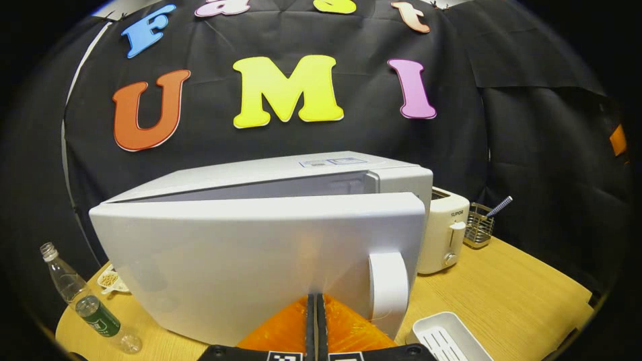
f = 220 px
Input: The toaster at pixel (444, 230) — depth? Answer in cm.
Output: 30.7 cm.
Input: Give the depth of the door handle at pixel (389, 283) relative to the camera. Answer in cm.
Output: 11.1 cm.
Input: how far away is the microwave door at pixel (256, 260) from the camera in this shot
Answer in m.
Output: 0.126 m.
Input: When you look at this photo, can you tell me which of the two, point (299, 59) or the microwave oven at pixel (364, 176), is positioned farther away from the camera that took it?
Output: Point (299, 59).
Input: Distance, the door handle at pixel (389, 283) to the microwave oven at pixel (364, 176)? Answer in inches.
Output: 4.9 in.
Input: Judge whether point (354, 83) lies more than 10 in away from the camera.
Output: Yes.
